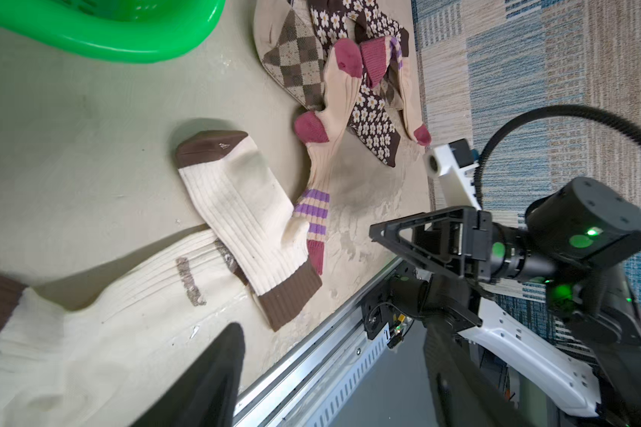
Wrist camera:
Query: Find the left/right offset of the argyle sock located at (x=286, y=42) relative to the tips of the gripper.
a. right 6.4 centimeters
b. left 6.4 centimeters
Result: b.
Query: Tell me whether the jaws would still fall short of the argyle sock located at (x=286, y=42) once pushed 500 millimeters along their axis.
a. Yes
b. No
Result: b.
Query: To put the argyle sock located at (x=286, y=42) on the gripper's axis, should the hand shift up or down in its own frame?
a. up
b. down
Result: a.
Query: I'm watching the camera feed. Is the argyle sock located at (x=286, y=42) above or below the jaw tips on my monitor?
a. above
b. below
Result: a.
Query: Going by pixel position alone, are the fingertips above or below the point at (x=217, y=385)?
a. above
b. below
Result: a.
